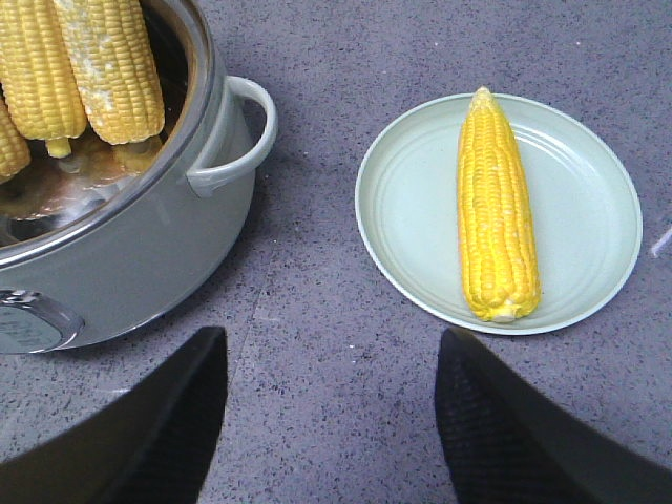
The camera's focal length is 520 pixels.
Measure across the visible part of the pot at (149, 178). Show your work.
Physical span ≈ 19.5 cm
Edge pixels: (31, 352), (224, 70)
Apparent span = √((224 - 31)² + (352 - 70)²) = 342 px
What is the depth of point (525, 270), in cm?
32.2
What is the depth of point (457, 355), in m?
0.103
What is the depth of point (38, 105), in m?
0.332
